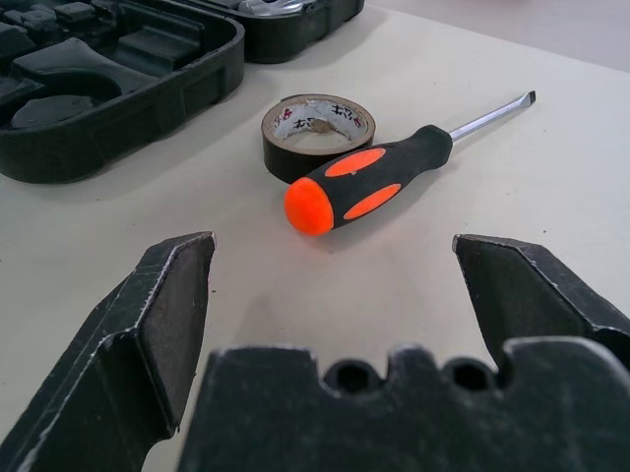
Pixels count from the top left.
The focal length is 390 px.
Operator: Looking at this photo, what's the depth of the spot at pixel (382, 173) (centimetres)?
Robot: ~14.7 cm
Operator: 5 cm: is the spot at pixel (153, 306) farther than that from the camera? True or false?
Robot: True
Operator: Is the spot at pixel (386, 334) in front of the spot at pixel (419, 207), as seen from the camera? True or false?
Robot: True
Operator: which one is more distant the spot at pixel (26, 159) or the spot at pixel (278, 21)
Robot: The spot at pixel (278, 21)
